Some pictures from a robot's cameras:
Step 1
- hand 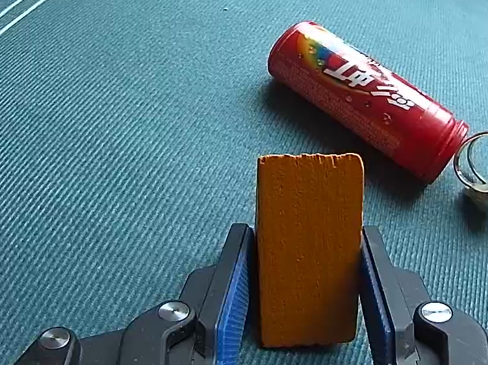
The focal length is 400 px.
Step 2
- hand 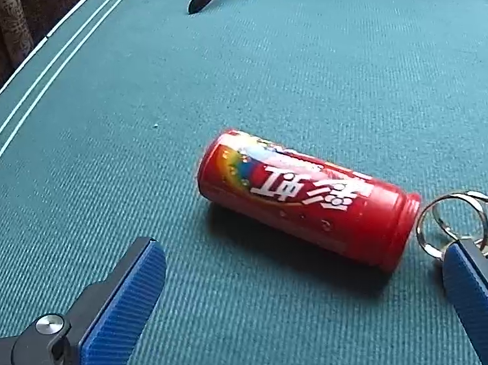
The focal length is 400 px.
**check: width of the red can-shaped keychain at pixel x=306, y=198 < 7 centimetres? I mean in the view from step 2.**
Yep

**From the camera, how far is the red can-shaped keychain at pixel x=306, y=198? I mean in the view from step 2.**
Around 15.1 centimetres.

